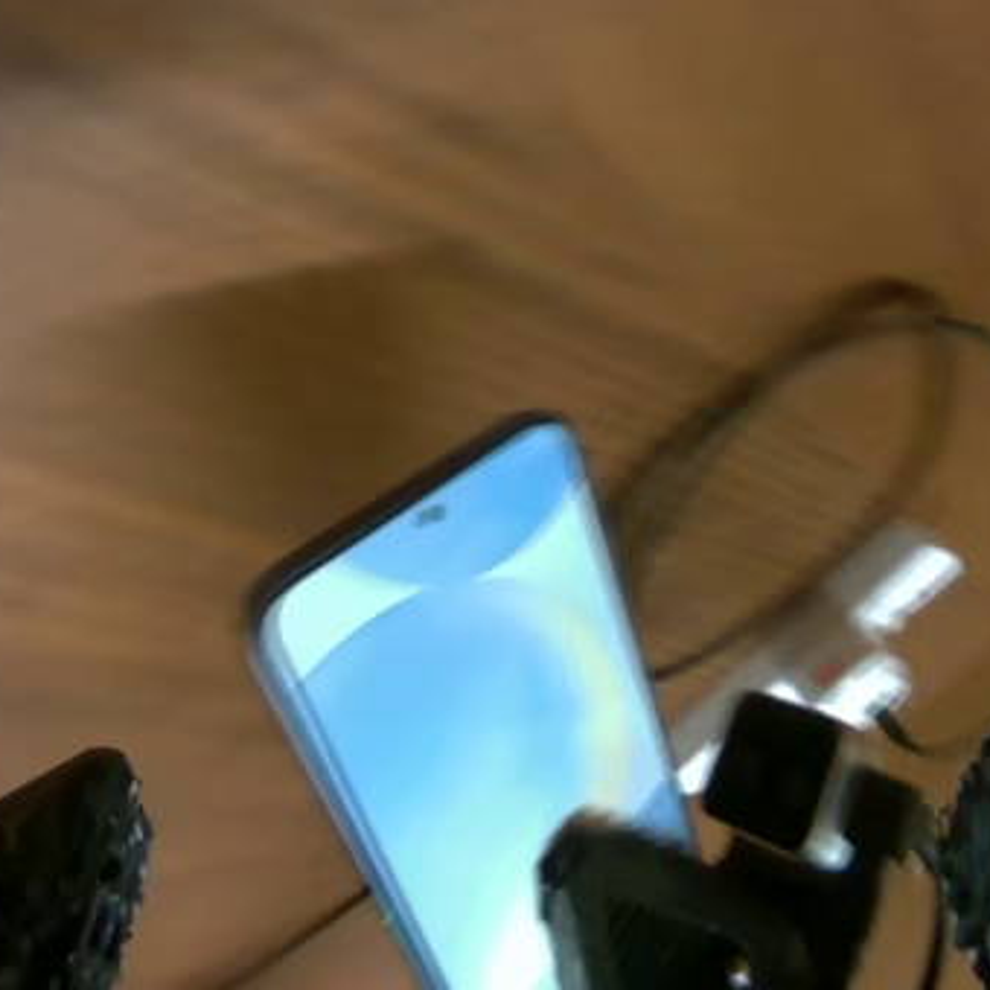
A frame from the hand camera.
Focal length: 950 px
Does the phone located at (449, 665) lie left or right of the jaws? Reply in plain English.
Left, as far as I can tell.
Determine if the end effector, advanced 0.03 m along its pointing direction, would still be short of the phone located at (449, 665). Return a boolean.
true
